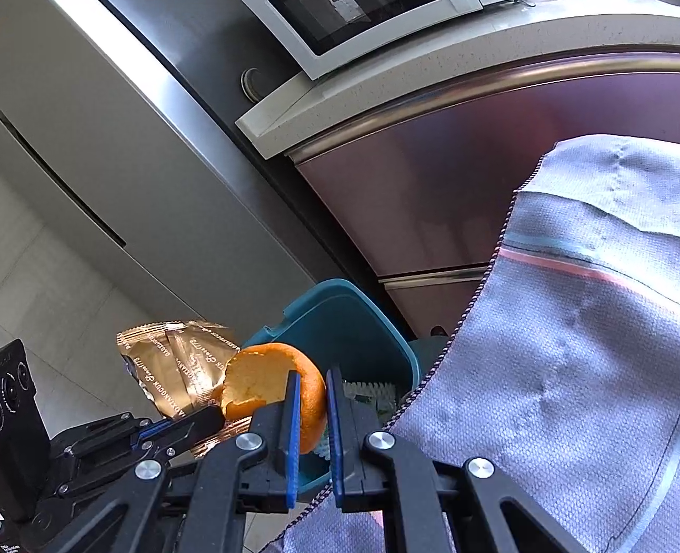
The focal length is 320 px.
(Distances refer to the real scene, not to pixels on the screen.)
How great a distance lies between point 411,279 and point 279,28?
1.873 ft

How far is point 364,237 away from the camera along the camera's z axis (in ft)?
1.944

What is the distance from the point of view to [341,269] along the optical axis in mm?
661

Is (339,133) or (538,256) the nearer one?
(538,256)

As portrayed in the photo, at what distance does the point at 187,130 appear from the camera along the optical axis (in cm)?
41.4

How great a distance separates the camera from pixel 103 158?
1.527ft

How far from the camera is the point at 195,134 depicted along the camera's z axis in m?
0.425

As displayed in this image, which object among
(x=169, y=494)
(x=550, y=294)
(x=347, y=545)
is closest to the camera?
(x=169, y=494)

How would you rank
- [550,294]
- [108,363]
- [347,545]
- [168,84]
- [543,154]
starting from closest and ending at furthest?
[347,545], [550,294], [543,154], [168,84], [108,363]

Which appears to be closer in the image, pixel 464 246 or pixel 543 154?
pixel 543 154

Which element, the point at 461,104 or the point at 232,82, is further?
the point at 232,82

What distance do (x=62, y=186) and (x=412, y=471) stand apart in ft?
3.111

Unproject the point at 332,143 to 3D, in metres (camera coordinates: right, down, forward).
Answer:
(-0.008, -0.199, 0.456)

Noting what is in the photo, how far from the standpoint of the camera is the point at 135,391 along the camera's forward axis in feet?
3.267

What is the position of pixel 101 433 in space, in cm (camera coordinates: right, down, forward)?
(-14.2, 9.3, 13.7)

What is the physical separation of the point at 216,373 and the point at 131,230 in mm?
626

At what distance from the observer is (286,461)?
71mm

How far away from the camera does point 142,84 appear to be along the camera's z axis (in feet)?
1.156

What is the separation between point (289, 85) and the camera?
22.22 inches

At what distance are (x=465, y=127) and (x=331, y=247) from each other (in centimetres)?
36.0

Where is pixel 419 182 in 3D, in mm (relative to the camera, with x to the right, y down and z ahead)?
(119, -140, 459)

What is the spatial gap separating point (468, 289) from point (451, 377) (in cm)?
48.1

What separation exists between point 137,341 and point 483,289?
0.713 ft
